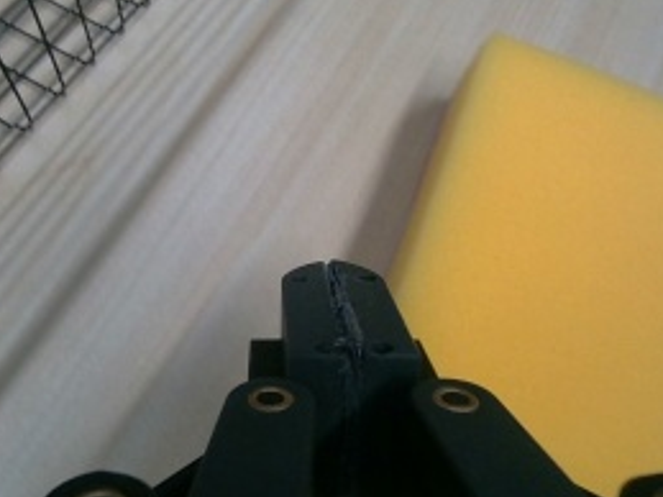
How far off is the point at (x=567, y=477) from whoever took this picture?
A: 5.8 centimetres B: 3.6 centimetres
A
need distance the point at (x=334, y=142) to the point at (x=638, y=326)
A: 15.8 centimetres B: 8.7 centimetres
B
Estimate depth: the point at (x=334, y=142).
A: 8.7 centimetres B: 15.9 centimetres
B
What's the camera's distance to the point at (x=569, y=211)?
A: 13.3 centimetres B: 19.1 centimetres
A
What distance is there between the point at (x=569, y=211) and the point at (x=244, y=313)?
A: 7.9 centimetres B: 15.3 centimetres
A
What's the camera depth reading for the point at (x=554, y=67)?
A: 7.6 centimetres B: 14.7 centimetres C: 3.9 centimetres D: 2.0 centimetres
B
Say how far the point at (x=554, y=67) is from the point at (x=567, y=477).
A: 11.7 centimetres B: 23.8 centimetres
A
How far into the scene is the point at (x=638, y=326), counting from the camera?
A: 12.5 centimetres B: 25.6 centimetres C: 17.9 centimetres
A
